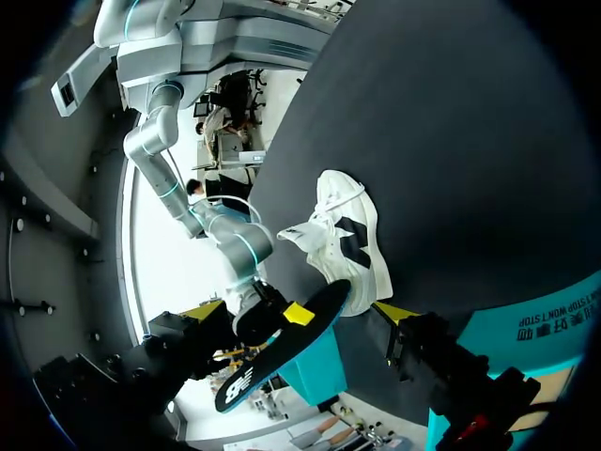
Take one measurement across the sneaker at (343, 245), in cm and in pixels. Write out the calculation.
Actual size ≈ 14.5 cm
Opposite edges: (317, 268), (377, 217)
Size in pixels = sqrt((377 - 317)^2 + (268 - 217)^2) = 79 px
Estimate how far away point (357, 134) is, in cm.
35.3
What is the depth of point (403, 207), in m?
0.292
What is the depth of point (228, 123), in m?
3.190
